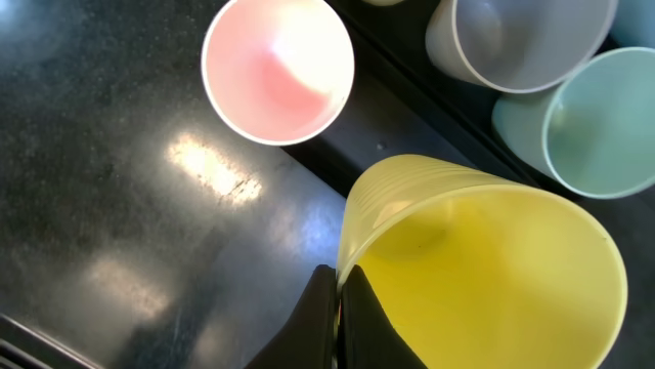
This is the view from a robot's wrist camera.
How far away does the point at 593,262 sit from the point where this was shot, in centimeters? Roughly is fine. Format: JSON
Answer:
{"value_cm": 10}
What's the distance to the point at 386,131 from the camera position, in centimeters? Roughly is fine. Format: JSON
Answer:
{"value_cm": 25}
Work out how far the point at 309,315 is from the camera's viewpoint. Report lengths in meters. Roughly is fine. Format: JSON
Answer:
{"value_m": 0.07}
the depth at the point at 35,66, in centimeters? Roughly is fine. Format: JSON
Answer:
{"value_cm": 24}
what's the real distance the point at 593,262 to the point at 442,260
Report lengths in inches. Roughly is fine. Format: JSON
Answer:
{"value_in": 3}
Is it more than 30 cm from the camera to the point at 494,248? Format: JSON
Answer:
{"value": false}
